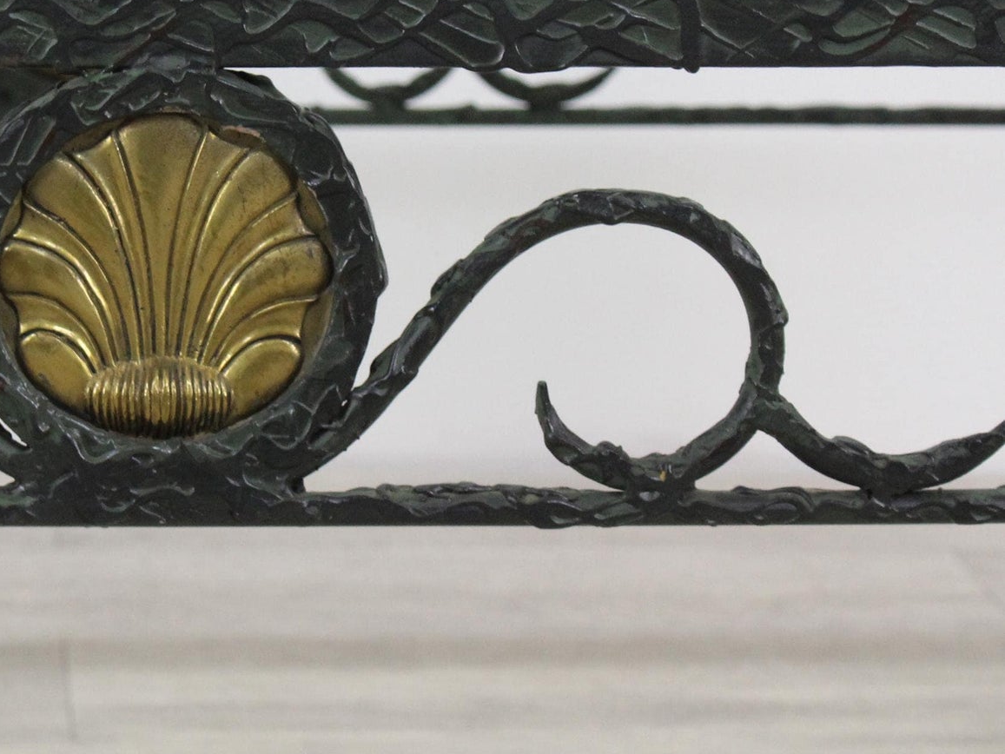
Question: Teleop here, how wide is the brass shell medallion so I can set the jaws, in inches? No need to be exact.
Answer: 4

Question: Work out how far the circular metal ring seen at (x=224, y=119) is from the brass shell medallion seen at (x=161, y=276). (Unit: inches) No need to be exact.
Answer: 2

